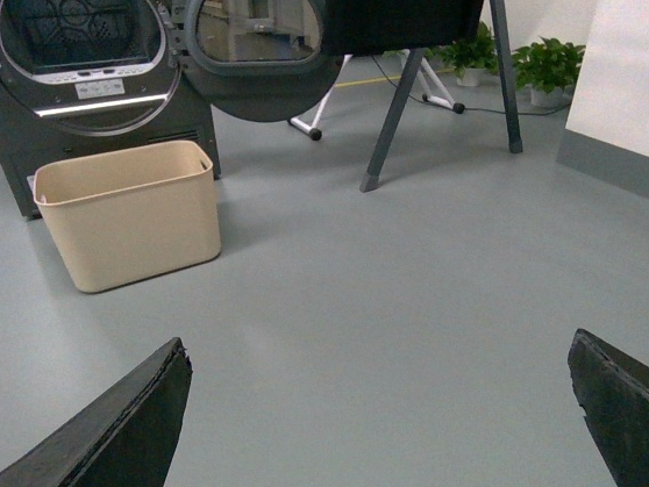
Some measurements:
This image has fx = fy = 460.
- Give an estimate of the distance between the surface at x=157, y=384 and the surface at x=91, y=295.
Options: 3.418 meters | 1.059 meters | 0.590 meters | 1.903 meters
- 1.059 meters
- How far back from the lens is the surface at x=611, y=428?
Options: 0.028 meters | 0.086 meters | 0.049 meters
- 0.086 meters
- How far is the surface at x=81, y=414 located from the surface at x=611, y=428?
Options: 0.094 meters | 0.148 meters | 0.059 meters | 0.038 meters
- 0.094 meters
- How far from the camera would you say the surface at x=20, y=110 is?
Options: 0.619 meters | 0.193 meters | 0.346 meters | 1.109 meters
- 1.109 meters
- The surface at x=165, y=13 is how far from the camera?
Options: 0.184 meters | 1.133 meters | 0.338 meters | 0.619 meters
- 1.133 meters
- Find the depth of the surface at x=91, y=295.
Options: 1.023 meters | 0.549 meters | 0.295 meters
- 1.023 meters
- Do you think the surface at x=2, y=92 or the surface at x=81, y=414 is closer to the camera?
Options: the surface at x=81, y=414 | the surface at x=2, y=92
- the surface at x=81, y=414
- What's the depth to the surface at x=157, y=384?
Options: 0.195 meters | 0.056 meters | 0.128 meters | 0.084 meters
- 0.084 meters
